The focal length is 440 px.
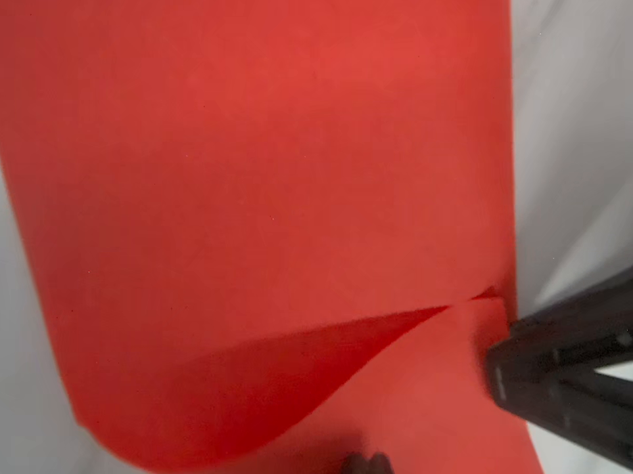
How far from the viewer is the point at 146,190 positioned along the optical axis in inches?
3.36

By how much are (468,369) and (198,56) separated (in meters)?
0.089

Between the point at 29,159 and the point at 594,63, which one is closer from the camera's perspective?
the point at 29,159

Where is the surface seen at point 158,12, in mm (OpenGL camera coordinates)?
(-27, 37, -81)

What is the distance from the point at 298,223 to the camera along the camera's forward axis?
3.65 inches

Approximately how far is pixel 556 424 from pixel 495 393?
15mm

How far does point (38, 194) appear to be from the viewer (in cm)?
8.2

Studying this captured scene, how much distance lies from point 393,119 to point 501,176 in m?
0.031

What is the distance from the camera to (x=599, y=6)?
10.1 cm

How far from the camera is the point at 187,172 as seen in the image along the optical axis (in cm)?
8.6

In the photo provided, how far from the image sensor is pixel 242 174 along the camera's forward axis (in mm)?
89

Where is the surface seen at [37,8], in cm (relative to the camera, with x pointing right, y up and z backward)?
(-4.5, 3.5, -7.8)

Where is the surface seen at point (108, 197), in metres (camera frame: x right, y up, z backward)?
(-0.037, 0.007, -0.084)

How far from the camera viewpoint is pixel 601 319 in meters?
0.083

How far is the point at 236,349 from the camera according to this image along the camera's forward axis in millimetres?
94

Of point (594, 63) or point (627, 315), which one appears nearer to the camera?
point (627, 315)

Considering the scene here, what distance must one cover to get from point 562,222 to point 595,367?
37mm

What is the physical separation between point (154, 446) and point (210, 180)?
0.051 meters

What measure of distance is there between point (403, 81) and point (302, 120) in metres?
0.024

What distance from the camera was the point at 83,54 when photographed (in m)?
0.080

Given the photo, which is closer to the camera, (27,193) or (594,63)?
(27,193)
